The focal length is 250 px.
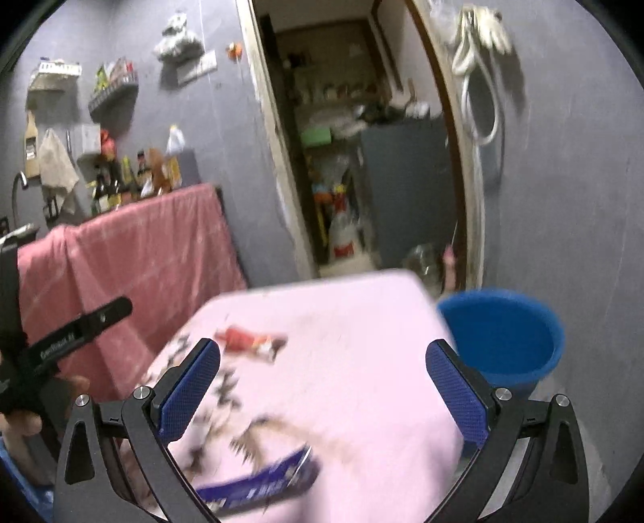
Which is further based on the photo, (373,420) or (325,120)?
(325,120)

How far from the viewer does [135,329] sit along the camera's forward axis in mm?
353

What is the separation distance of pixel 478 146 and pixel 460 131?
8.9 cm

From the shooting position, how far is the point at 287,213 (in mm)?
850

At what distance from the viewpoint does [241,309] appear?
0.46 m

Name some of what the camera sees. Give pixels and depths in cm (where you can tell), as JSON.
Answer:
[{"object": "round blue plastic bucket", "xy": [503, 342], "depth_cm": 41.3}, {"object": "flat dark-blue wrapper", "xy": [262, 483]}]

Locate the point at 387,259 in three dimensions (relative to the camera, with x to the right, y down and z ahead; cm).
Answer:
(36.1, -4.9, 129.0)

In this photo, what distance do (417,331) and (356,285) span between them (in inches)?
6.79

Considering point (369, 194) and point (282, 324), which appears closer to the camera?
point (282, 324)

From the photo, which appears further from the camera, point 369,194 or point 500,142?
point 369,194

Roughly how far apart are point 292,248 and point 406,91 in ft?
4.93

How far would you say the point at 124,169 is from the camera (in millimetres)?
684

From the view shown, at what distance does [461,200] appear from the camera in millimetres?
875

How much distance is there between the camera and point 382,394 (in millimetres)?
218

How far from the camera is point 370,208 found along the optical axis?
129.9 cm

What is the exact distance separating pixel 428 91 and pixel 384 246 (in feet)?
3.30

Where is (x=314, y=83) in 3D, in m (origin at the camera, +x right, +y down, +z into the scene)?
(-0.042, -1.557, 1.662)

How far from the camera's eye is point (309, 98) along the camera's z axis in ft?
5.60
